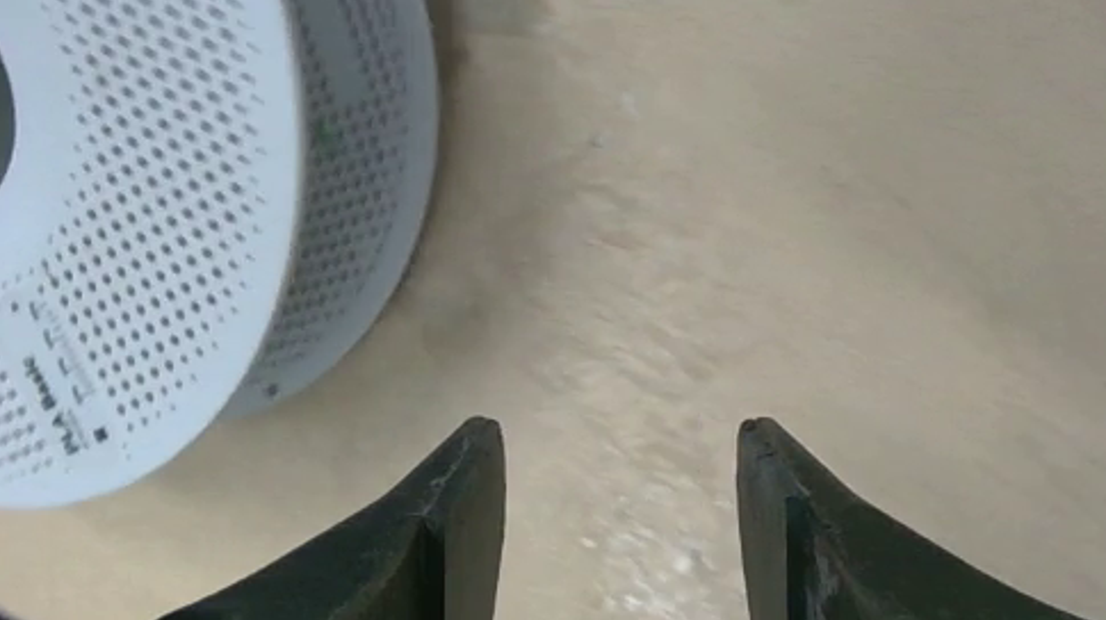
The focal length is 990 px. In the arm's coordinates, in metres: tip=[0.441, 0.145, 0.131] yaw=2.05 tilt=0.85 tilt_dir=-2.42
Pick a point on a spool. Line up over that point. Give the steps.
Spool: at (192, 160)
Going straight down, the gripper lands at: (739, 361)
Error right in the picture ~ -0.109 m
Error up in the picture ~ 0.049 m
Picture right, in the arm's axes = (cos(yaw), sin(yaw)) = (cos(2.05), sin(2.05)) = (-0.461, 0.887)
Picture up, in the arm's axes = (-sin(yaw), cos(yaw)) = (-0.887, -0.461)
Move = error right * picture right + error up * picture up = -0.109 * (-0.461, 0.887) + 0.049 * (-0.887, -0.461) = (0.007, -0.119) m
Goal = tip + move = (0.441, 0.145) + (0.007, -0.119) = (0.448, 0.026) m
Distance to move = sqrt(0.007**2 + (-0.119)**2) = 0.119 m
Lined up to begin with (within 0.02 m)? 0.119 >= 0.02, so no
